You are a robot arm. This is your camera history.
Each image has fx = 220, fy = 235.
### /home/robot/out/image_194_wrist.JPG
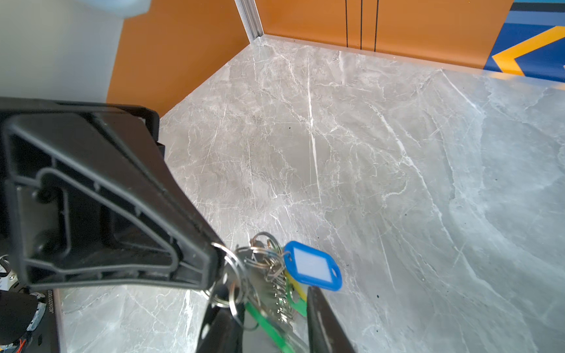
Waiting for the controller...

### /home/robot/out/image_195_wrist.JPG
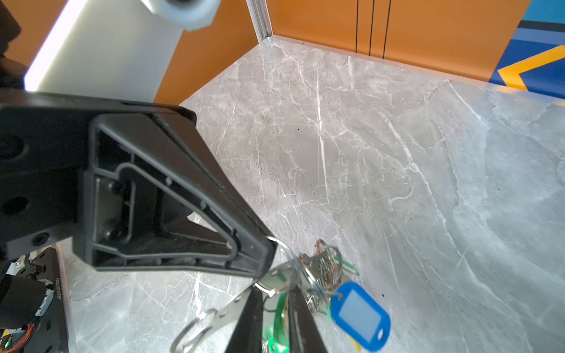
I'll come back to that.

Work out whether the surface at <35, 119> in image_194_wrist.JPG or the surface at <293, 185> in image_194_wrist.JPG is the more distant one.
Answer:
surface at <293, 185> in image_194_wrist.JPG
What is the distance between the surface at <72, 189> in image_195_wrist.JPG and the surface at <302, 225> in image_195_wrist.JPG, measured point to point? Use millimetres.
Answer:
268
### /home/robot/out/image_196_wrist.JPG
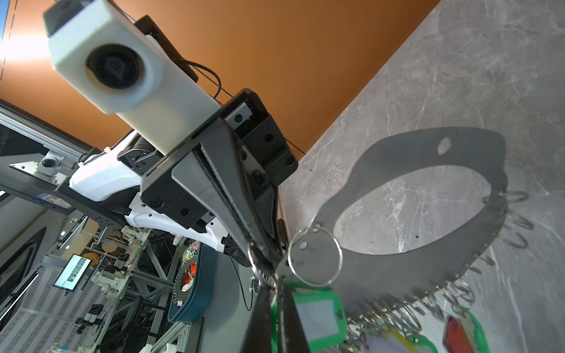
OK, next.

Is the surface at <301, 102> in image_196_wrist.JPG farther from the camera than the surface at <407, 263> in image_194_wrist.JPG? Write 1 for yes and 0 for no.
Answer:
1
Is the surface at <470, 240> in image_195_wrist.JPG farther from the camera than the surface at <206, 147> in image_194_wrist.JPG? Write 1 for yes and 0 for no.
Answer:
0
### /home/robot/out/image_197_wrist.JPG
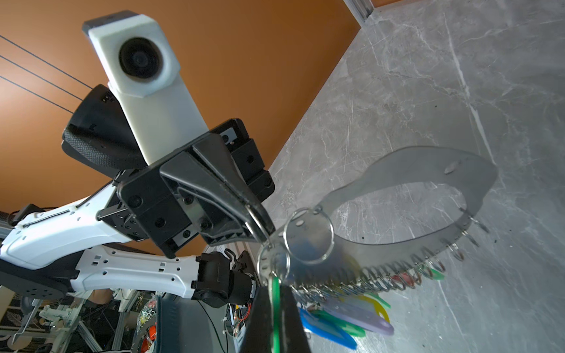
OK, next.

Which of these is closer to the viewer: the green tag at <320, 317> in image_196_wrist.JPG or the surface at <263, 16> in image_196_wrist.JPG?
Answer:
green tag at <320, 317> in image_196_wrist.JPG
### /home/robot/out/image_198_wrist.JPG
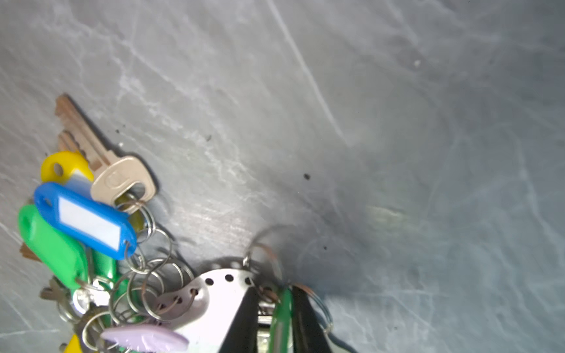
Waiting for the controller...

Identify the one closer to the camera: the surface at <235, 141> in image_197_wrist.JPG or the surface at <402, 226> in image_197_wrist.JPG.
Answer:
surface at <235, 141> in image_197_wrist.JPG
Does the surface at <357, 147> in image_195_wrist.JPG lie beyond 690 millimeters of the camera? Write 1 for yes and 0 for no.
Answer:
0
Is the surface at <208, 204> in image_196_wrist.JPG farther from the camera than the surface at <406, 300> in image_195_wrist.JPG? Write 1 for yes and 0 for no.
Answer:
0
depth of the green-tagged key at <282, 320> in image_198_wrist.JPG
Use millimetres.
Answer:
90
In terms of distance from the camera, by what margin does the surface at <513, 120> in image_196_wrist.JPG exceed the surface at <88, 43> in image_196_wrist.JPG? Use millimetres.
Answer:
209
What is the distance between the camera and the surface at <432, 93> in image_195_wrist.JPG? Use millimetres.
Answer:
400
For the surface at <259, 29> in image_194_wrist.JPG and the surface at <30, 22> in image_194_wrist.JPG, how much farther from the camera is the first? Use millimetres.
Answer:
637
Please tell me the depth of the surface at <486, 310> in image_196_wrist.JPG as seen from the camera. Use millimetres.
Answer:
228
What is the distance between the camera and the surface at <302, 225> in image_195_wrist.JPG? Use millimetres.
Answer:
321
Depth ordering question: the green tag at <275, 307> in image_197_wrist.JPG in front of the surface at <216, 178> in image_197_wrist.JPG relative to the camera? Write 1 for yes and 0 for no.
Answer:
1
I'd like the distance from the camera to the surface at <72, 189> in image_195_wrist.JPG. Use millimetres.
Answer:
86
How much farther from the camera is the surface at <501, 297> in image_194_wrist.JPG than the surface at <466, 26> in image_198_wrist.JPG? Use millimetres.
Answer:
150
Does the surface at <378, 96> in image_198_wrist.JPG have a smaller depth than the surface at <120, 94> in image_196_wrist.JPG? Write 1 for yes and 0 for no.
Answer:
1
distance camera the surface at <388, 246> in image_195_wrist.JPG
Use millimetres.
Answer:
280
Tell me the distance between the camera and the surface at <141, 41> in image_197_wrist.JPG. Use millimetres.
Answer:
109
